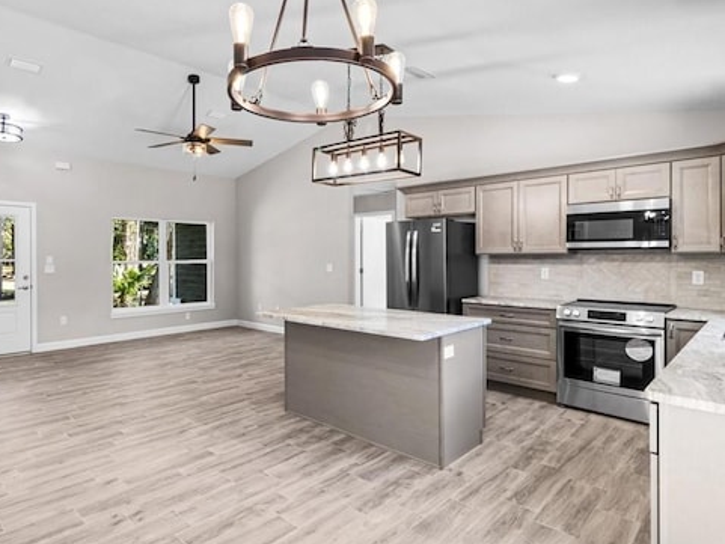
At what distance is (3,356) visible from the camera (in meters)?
5.77

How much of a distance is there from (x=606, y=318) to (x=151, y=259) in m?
6.59

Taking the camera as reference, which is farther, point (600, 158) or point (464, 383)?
point (600, 158)

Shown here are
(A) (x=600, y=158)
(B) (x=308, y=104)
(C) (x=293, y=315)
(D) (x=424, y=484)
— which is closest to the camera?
(D) (x=424, y=484)

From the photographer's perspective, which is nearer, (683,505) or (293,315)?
(683,505)

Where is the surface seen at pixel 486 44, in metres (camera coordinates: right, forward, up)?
(0.86, 3.41, 1.61)

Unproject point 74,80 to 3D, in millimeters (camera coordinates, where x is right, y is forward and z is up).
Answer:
(-3023, 4617, 2011)

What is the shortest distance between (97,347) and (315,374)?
448cm

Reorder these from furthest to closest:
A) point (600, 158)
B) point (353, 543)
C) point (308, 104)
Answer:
point (308, 104) > point (600, 158) > point (353, 543)

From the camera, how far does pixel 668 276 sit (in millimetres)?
4431

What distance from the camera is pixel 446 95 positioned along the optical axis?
4839mm

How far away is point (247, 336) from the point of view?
24.8 ft

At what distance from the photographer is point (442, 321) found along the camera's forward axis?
11.0 feet

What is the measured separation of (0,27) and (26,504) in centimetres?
375

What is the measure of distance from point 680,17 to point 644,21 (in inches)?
6.6

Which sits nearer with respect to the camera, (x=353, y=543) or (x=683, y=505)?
(x=683, y=505)

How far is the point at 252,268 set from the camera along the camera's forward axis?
8.43 meters

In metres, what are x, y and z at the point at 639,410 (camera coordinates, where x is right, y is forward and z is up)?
(2.16, 3.95, -1.09)

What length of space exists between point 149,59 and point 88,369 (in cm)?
355

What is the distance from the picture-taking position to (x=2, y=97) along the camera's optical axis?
4633 millimetres

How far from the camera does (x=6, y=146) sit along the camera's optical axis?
5.78 m

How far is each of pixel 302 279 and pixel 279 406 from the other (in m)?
3.61

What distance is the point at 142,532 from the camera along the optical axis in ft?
7.25
